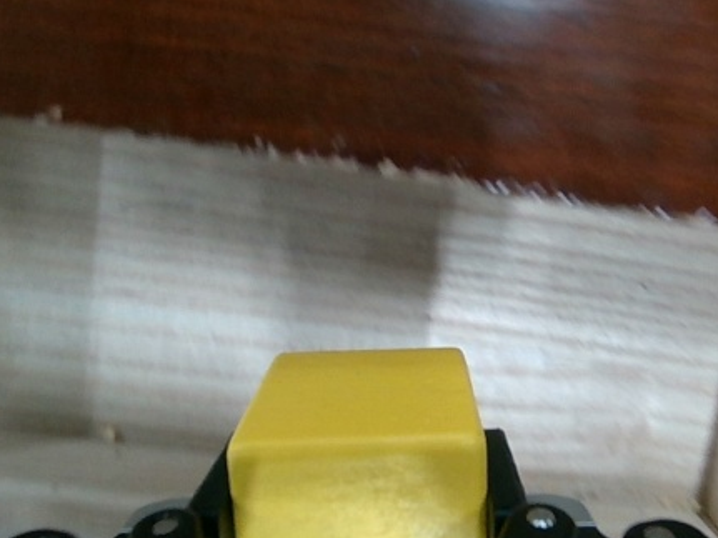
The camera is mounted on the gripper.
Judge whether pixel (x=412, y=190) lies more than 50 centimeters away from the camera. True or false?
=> false
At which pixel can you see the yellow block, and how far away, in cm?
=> (x=359, y=422), 14 centimeters
